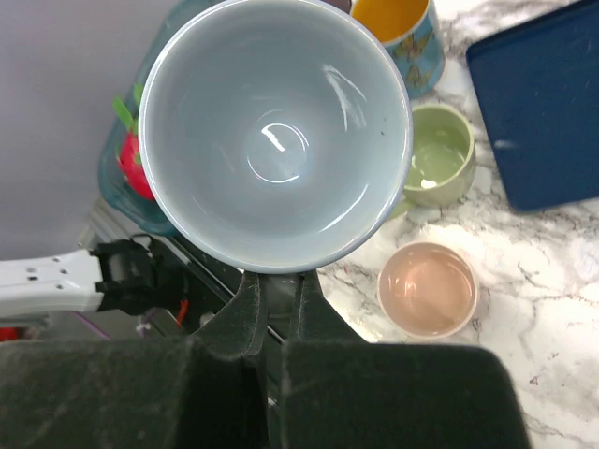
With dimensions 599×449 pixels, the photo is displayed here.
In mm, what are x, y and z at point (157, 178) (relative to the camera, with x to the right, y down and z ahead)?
(-44, -15, 111)

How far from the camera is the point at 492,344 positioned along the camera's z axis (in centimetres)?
36.9

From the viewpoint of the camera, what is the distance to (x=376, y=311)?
430mm

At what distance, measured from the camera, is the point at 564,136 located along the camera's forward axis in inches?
14.72

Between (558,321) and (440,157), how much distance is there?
0.675 ft

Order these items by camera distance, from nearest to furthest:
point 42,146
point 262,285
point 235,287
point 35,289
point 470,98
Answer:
point 262,285 < point 35,289 < point 470,98 < point 235,287 < point 42,146

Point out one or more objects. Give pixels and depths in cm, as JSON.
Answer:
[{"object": "pale blue ceramic mug", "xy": [273, 131], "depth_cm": 14.5}]

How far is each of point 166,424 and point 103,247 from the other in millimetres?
485

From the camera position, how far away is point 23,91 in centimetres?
54.1

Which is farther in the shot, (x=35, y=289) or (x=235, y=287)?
(x=235, y=287)

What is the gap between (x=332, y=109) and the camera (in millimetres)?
135

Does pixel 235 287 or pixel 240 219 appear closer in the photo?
pixel 240 219

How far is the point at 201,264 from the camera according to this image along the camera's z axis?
1.869 ft

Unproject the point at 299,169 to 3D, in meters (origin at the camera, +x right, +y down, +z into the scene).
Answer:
(-0.001, -0.022, 0.146)

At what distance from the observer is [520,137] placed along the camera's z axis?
1.288 ft

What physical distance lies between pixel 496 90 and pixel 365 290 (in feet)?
0.90

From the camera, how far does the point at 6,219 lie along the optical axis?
0.61m

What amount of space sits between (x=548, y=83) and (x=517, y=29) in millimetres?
77
